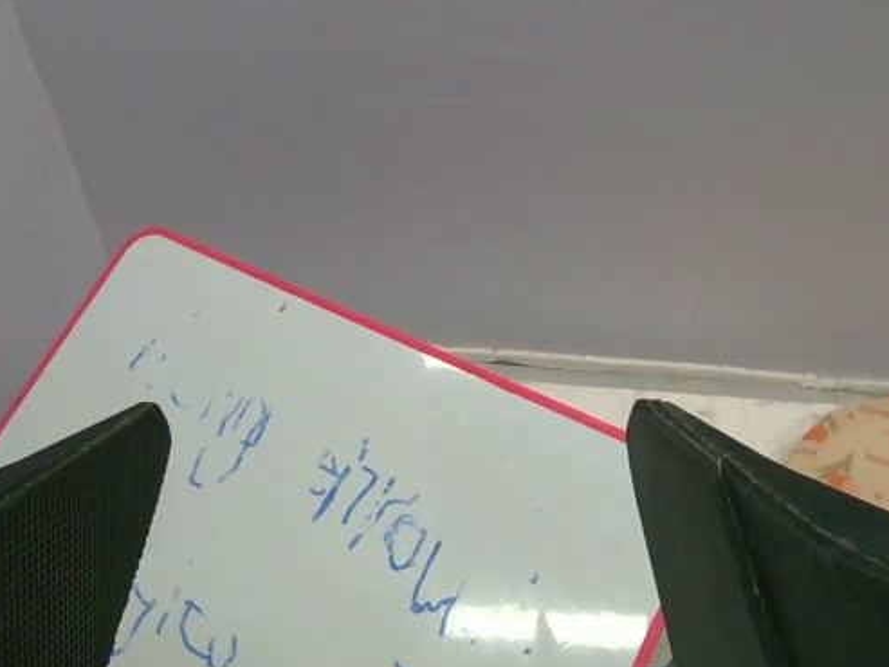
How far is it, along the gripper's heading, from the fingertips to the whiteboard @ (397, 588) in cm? Only counting the approach direction, the whiteboard is forward of the fingertip plane by 7.0 centimeters.
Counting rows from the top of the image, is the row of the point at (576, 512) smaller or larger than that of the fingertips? The row number is larger for the point at (576, 512).
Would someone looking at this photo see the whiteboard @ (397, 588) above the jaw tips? No.
